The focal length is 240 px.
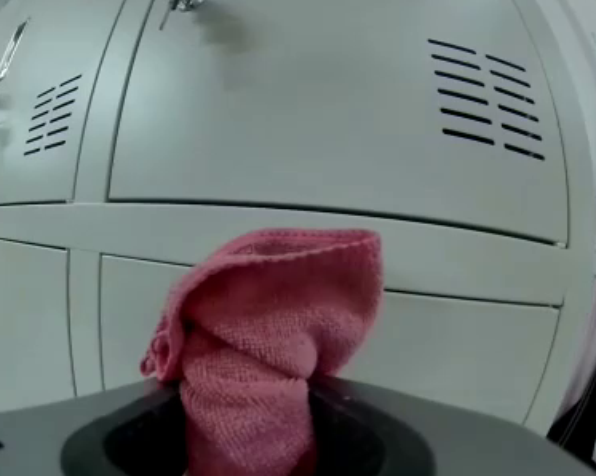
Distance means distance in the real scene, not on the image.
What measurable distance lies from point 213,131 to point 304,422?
0.439 feet

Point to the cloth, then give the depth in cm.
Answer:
(270, 349), 7.4 cm

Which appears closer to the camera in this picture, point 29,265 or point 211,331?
point 211,331

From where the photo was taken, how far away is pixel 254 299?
7.7 centimetres

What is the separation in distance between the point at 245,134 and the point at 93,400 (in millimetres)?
125

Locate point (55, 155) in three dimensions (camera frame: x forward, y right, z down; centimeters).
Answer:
(11.5, -16.8, -6.5)

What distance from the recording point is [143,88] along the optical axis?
0.114 metres

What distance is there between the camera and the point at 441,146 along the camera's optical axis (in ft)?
0.350

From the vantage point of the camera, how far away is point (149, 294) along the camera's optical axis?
0.351 feet

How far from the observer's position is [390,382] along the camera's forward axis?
0.331 ft

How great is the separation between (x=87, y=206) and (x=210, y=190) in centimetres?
8.5

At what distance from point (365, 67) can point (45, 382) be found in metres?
0.307

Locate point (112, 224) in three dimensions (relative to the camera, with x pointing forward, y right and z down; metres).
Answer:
(0.110, -0.103, -0.010)

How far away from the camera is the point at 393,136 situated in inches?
4.24

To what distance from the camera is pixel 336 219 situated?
0.348ft

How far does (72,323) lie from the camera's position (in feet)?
0.353

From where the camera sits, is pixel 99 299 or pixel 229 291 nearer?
pixel 229 291

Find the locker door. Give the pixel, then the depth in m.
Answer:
[326,93], 0.110 m
